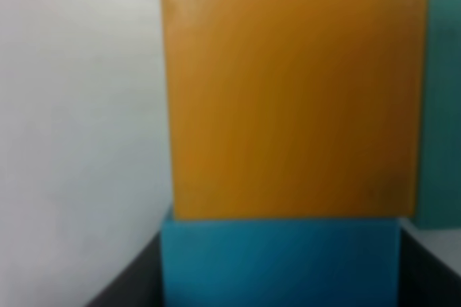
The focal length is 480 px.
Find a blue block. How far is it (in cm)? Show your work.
Location: (277, 255)
Edge pixels: (162, 262), (398, 262)
Apparent size = 398 − 162 = 236 px
Actual size ≈ 4.5 cm
Distance from the camera = focal length × actual size / apparent size = 480 × 4.5 / 236 = 9.2 cm
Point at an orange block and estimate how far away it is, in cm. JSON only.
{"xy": [294, 92], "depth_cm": 8.6}
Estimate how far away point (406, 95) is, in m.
0.087
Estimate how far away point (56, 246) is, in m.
0.124
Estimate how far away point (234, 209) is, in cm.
9.1
